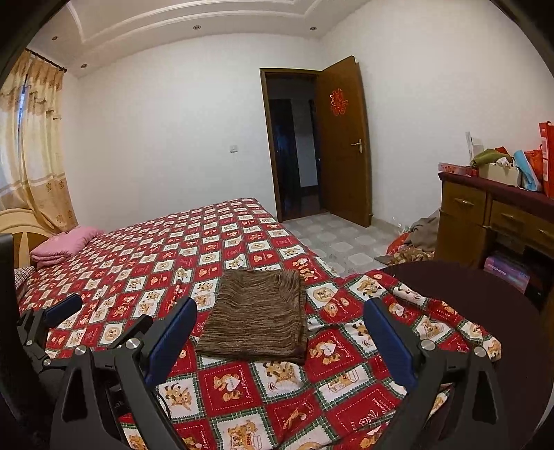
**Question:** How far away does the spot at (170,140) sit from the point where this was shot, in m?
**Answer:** 2.041 m

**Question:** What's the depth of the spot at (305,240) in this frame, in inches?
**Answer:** 90.5 in

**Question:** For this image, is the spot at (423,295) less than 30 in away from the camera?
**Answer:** yes

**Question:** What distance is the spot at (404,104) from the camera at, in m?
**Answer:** 1.448 m

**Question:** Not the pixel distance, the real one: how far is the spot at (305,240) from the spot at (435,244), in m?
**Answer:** 1.381 m

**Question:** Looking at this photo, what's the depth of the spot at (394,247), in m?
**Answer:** 1.638 m

